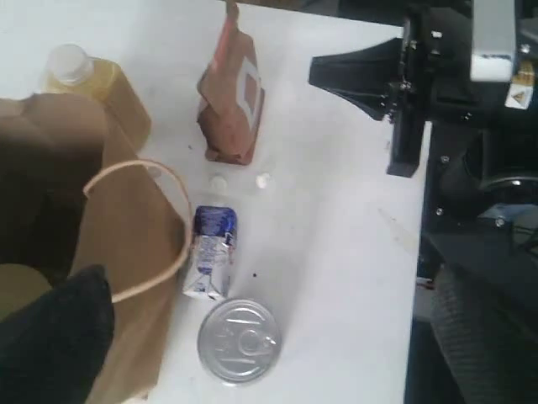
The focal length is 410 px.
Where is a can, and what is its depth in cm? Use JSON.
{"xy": [239, 342], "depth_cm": 36.5}
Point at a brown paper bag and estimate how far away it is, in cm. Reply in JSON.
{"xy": [230, 88], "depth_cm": 45.2}
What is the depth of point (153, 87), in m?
0.616
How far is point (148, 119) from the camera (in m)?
0.570
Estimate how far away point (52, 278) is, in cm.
46.3
